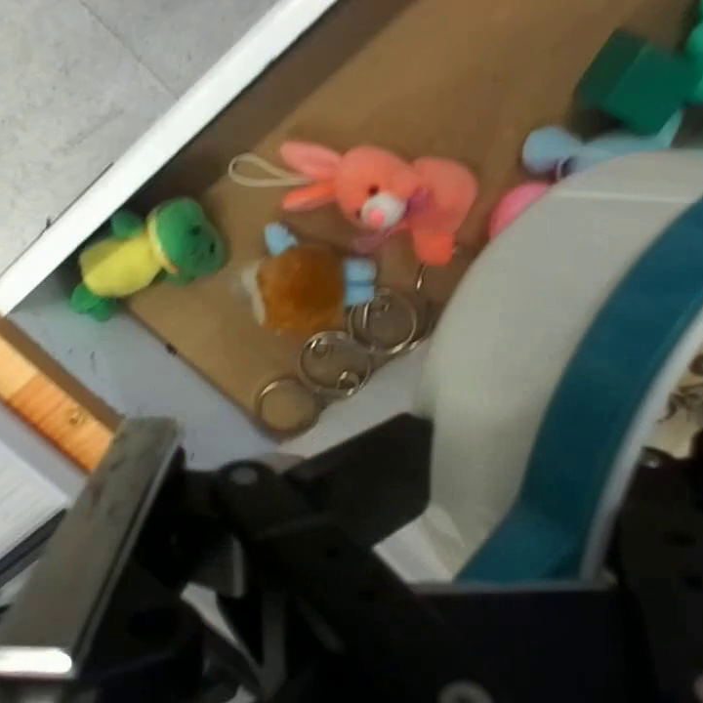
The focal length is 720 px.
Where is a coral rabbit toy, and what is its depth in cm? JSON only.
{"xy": [395, 196], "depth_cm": 30.3}
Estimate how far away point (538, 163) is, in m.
0.307
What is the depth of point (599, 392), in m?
0.119
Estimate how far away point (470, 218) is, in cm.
32.6
